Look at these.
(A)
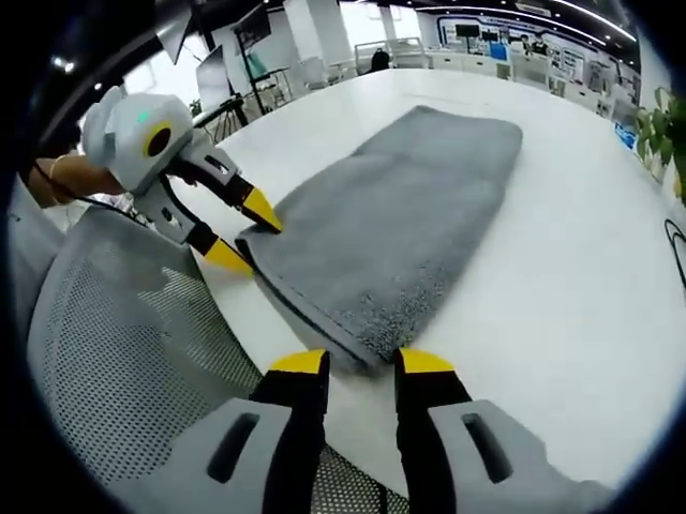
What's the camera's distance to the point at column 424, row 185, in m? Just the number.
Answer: 0.202
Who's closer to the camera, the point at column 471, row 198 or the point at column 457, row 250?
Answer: point at column 457, row 250
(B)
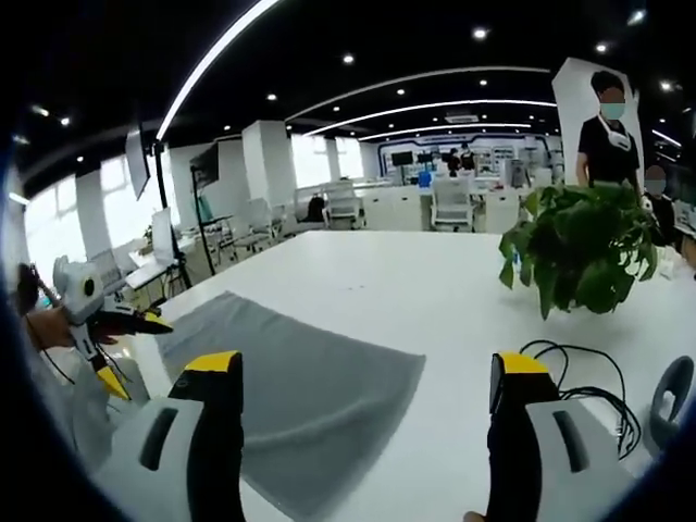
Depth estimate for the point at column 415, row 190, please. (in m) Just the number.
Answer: 2.915
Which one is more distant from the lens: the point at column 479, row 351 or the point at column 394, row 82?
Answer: point at column 394, row 82
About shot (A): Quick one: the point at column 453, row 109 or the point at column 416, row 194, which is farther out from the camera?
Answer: point at column 453, row 109
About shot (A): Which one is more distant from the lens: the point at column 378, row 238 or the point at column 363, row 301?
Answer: point at column 378, row 238
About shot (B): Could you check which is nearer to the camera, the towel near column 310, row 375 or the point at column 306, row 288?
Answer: towel near column 310, row 375
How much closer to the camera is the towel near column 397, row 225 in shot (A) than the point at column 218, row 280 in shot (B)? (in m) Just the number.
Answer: 0.679
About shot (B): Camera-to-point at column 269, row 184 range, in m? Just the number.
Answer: 4.257
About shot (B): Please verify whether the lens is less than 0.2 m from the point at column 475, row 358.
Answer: no
